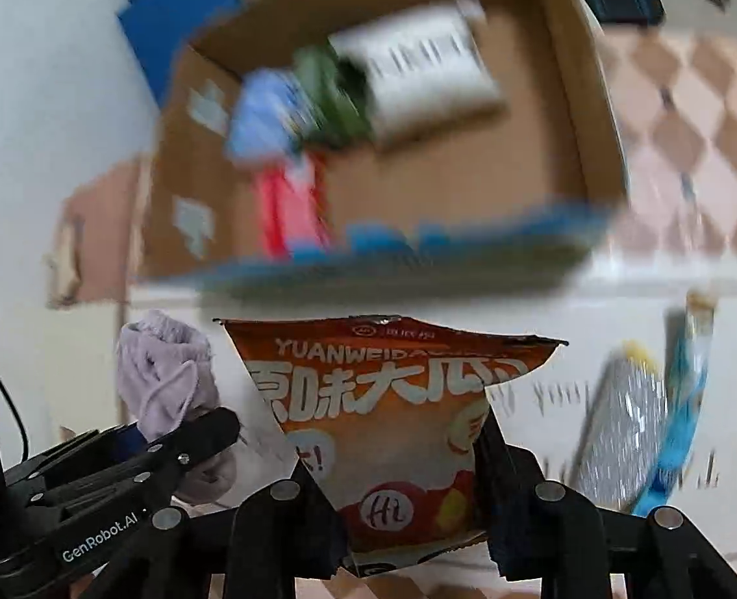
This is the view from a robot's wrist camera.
Operator: Which sits further from the lens, the orange snack bag at <387, 423> or the spot at pixel <272, 464>?
Robot: Checking the spot at pixel <272, 464> against the orange snack bag at <387, 423>, the farther from the camera turns out to be the spot at pixel <272, 464>.
Operator: Compute the depth of the spot at pixel <467, 515> in camera coordinates. (Unit: cm)
Robot: From where the picture was taken, the spot at pixel <467, 515> is about 8.4 cm away.
Operator: The spot at pixel <401, 506> is how far from the camera? (Unit: cm)
Robot: The spot at pixel <401, 506> is at a depth of 8.0 cm.
Operator: Measure how much further back the spot at pixel <460, 455> is relative to the spot at pixel <586, 526>. (Unit: cm)
Robot: The extra depth of the spot at pixel <460, 455> over the spot at pixel <586, 526> is 2.6 cm.
Operator: How far from the camera would you say the spot at pixel <239, 238> is? (Unit: cm)
Robot: The distance from the camera to the spot at pixel <239, 238> is 38.1 cm.
Operator: How far does the orange snack bag at <387, 423> sit from the spot at pixel <467, 515>? (Unit: cm)
Robot: The distance from the spot at pixel <467, 515> to the orange snack bag at <387, 423> is 3.2 cm.
